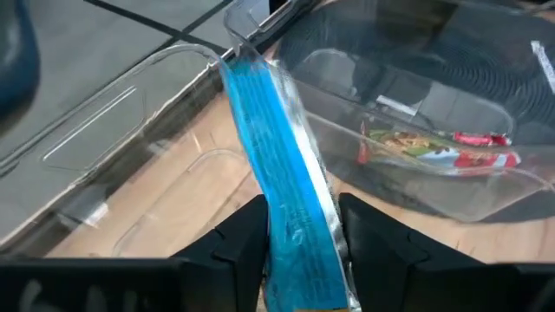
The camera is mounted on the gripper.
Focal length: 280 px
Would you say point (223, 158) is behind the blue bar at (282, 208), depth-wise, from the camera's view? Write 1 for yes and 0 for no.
1
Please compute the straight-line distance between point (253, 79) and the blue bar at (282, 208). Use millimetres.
54 mm
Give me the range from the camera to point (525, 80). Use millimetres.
306 mm
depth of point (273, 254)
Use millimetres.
90 mm
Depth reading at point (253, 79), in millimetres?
114 mm
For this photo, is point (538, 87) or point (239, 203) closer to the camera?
point (239, 203)
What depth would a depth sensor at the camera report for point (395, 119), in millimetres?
263 mm
